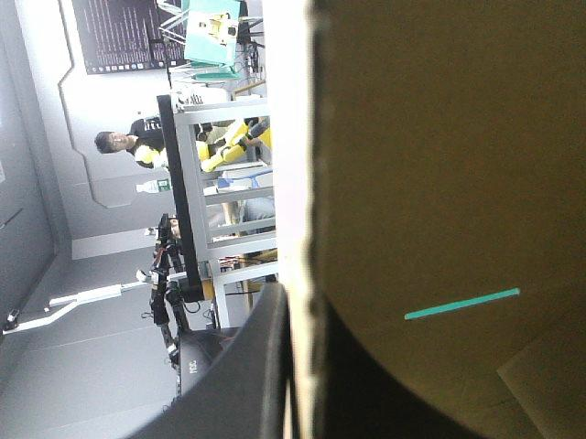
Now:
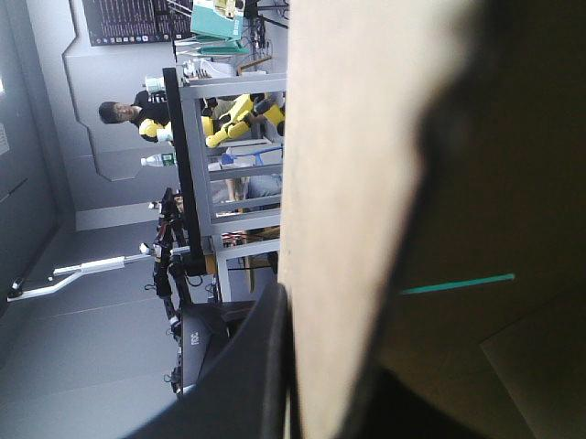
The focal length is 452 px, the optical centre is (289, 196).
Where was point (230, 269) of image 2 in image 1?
[228, 294]
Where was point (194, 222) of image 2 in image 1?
[191, 247]
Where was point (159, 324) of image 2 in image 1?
[157, 353]
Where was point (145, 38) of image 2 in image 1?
[140, 66]
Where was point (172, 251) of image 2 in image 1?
[169, 278]
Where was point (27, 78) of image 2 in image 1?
[23, 108]
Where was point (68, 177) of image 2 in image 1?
[64, 206]
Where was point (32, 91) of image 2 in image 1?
[28, 120]
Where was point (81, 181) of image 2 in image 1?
[76, 209]
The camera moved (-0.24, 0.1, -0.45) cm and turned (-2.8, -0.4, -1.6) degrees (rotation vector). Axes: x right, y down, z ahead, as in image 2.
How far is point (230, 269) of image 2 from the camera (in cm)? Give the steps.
Same point in image 1: (228, 294)
Lens distortion: small
Without the rotation = (228, 294) rotated by (2.8, 0.4, 1.6) degrees = (229, 269)
Shift in x = 229 - 230 = -1 px, too small to triangulate
Depth: about 217.7 cm
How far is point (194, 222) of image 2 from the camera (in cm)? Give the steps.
Same point in image 1: (191, 247)
Lens distortion: small
Without the rotation = (191, 247) rotated by (2.8, 0.4, 1.6) degrees = (194, 222)
Shift in x = 194 - 194 = 0 px, too small to triangulate
Depth: about 189.1 cm
